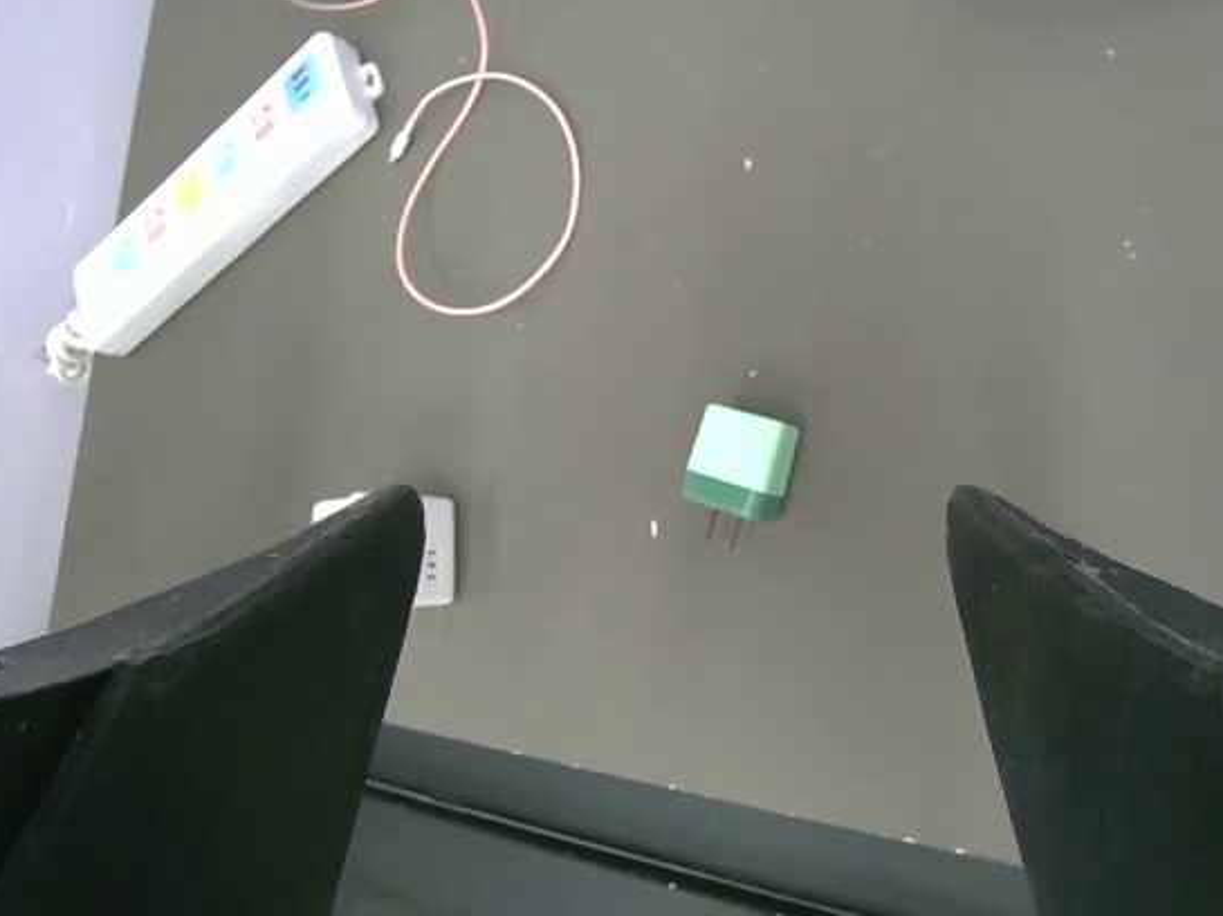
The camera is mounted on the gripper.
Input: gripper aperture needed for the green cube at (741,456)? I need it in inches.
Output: Around 1.8 inches
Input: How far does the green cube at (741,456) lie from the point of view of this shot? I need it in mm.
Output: Around 387 millimeters
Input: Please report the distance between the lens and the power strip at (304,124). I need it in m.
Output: Around 0.576 meters
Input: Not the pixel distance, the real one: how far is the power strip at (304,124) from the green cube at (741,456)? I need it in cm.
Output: Around 39.4 centimeters
